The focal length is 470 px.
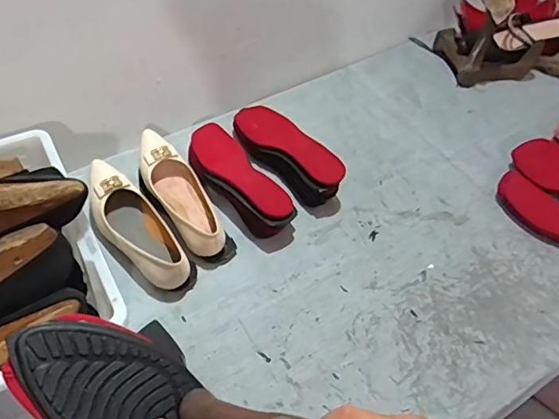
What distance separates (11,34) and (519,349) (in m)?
0.806

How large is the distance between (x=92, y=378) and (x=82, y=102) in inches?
22.03

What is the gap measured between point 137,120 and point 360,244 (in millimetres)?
441

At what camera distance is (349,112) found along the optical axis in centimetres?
99.9

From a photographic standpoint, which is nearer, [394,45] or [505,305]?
[505,305]

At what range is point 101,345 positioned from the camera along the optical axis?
0.310m

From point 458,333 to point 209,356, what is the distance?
1.145ft

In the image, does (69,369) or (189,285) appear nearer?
(69,369)

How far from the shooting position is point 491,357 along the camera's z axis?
65.8 cm

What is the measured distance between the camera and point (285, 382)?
611mm

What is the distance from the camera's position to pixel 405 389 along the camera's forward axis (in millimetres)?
617

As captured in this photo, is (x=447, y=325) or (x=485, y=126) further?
(x=485, y=126)

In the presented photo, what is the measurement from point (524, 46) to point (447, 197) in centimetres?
46.4

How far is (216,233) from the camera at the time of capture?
68.0 cm

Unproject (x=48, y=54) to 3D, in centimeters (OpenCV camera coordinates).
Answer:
(-33.0, -22.0, 66.5)

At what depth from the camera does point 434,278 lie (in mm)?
737

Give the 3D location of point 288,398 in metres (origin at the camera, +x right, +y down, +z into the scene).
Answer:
(0.011, 0.242, 0.596)

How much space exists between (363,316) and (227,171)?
310mm

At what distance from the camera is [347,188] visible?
84.5 centimetres

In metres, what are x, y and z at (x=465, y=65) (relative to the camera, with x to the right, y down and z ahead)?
(0.384, -0.297, 1.049)

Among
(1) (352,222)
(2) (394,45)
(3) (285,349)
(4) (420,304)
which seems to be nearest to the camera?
(3) (285,349)

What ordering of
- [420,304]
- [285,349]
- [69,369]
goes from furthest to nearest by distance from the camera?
[420,304], [285,349], [69,369]

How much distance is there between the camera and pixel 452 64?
110.1cm
